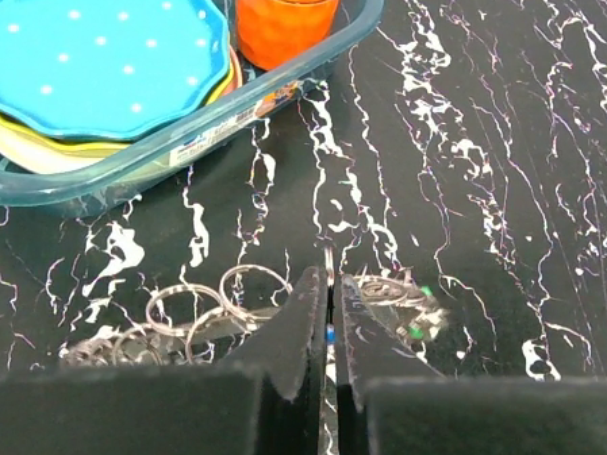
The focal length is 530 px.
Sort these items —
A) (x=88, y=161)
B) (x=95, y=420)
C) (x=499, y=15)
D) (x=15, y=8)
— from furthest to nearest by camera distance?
1. (x=499, y=15)
2. (x=15, y=8)
3. (x=88, y=161)
4. (x=95, y=420)

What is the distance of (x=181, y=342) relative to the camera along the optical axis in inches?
14.20

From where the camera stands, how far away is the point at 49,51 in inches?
16.14

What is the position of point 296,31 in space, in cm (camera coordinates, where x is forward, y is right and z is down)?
(43.3, -0.5, -16.2)

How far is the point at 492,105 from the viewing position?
19.79 inches

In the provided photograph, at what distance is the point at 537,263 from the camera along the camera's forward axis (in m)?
0.423

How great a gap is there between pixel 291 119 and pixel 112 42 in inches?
6.12

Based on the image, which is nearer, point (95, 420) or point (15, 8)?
point (95, 420)

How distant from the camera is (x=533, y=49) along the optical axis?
1.810ft

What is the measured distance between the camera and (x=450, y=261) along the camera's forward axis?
414 millimetres

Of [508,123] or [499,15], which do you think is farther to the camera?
[499,15]

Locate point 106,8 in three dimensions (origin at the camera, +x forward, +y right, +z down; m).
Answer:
(0.439, -0.162, -0.180)

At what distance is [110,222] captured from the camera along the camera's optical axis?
1.301 feet

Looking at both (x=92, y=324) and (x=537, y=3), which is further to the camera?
(x=537, y=3)

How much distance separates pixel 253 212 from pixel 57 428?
0.383m

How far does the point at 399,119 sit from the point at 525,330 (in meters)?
0.214

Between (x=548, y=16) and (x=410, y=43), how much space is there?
0.190 m

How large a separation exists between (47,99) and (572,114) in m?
0.474

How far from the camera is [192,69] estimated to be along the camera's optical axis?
429 millimetres

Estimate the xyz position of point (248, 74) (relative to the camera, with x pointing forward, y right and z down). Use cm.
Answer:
(48.1, -5.0, -13.9)

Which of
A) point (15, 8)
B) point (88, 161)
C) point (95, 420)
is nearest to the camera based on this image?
point (95, 420)

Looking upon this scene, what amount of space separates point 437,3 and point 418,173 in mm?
239

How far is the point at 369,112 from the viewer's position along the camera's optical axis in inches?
18.82
